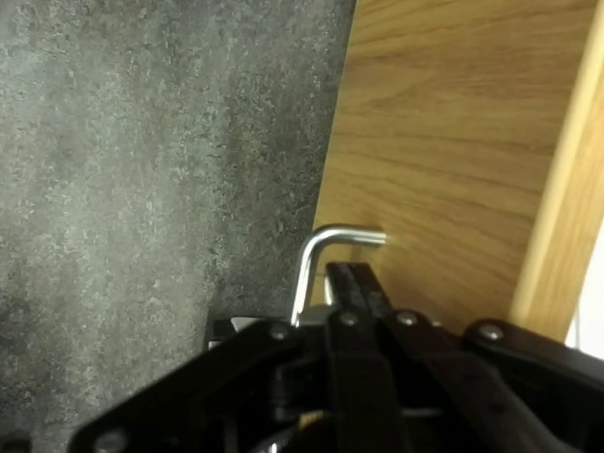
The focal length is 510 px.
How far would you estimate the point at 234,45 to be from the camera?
0.92 m

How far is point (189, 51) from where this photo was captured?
895mm

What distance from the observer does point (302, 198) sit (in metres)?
1.03

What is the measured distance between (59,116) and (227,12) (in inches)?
13.81

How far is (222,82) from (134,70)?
0.522 ft

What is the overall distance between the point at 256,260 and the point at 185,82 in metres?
0.38

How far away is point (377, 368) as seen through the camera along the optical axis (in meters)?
0.10

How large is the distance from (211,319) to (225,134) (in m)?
0.39

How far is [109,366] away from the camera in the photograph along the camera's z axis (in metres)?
1.02

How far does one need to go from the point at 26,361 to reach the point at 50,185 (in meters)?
0.37

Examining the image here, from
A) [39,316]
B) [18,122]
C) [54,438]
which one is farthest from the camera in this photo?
[54,438]

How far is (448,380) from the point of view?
99 millimetres

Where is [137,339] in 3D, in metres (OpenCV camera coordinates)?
(-0.340, 0.234, 1.018)

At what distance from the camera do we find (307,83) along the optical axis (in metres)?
0.97

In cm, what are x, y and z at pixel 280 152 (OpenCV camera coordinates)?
(-4.4, -14.4, 99.4)

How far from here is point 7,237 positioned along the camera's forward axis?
2.927 feet

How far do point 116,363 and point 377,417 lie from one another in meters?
1.05

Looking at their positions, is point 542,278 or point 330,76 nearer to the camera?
point 542,278

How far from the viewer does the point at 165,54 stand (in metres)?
0.89

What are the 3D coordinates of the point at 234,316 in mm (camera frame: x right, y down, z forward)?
(-144, 190, 1063)

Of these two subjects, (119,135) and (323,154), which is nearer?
(119,135)

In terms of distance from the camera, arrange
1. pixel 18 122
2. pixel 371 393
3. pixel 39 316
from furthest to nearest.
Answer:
1. pixel 39 316
2. pixel 18 122
3. pixel 371 393

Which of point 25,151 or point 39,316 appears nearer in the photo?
point 25,151
